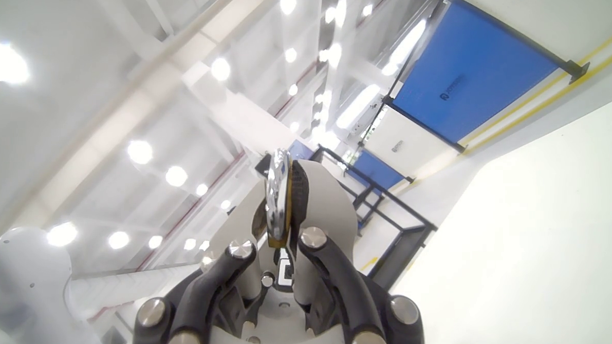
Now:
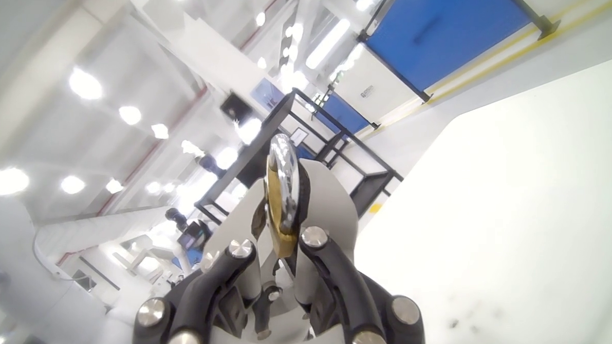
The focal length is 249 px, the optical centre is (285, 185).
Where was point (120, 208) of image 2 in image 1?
[158, 264]
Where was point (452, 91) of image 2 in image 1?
[487, 141]
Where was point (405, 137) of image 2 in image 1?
[443, 189]
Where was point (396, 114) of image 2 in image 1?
[431, 167]
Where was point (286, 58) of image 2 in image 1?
[317, 121]
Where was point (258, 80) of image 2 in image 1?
[291, 142]
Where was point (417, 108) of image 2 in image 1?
[453, 160]
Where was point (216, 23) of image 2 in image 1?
[253, 96]
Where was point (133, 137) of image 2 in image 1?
[176, 197]
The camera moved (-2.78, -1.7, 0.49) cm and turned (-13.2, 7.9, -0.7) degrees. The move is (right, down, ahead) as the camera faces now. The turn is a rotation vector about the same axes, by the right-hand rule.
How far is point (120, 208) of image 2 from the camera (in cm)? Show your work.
In image 1: (158, 264)
Lens distortion: small
Without the rotation = (158, 264) rotated by (13.2, -7.9, 0.7) degrees = (118, 206)
Parallax in x = 118 - 120 = -2 px, too small to triangulate
Estimated depth ≈ 522.3 cm
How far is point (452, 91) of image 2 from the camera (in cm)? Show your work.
In image 1: (487, 141)
Lens distortion: too large to triangulate
Estimated depth ≈ 241.3 cm
